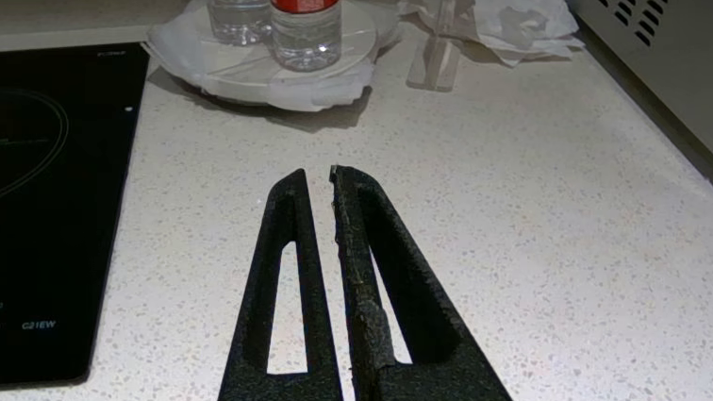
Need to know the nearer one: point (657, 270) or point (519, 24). Point (657, 270)
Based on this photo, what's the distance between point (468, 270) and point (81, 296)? Roughly 261 millimeters
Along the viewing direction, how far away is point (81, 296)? Roughly 382 millimeters
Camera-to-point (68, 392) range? Roughly 335 millimeters
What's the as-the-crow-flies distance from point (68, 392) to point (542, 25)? Roughly 556 millimeters
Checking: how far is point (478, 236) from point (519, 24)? Roughly 285 millimeters
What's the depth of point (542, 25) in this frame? Roughly 648 millimeters
